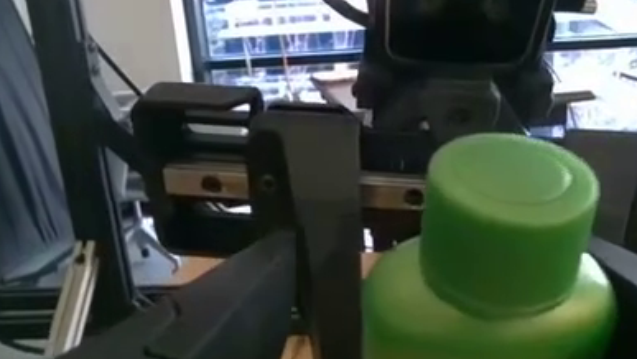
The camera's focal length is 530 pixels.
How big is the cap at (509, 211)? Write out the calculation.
Real size ≈ 2.4 cm
Endpoints: (498, 315), (518, 135)
Apparent size = √((518 − 498)² + (315 − 135)²) = 181 px
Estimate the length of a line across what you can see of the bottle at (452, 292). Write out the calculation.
Real size ≈ 3.6 cm
Endpoints: (364, 291), (611, 294)
Apparent size = √((611 − 364)² + (294 − 291)²) = 247 px
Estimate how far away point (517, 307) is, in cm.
6.5
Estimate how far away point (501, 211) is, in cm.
6.1
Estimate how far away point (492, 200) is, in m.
0.062
